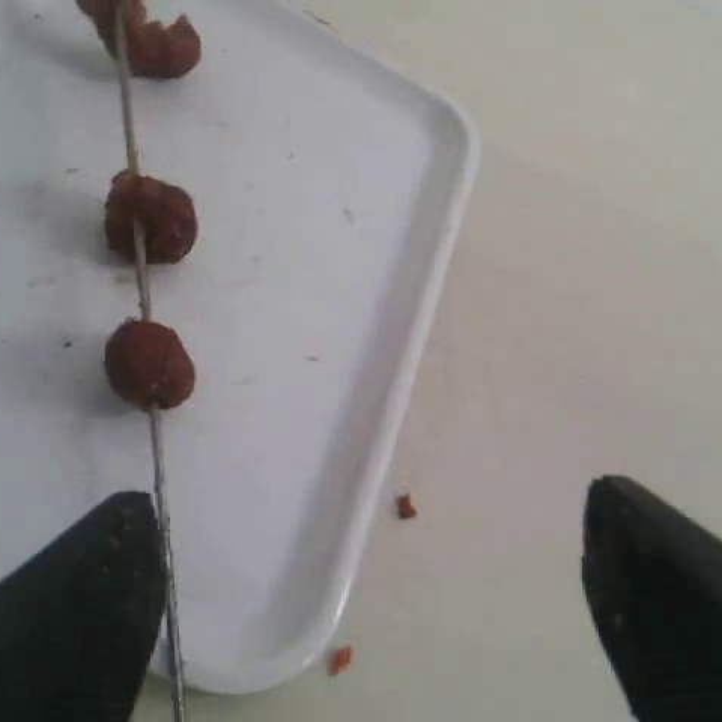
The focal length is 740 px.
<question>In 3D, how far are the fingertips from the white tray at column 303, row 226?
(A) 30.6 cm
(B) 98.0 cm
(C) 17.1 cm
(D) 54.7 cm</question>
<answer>C</answer>
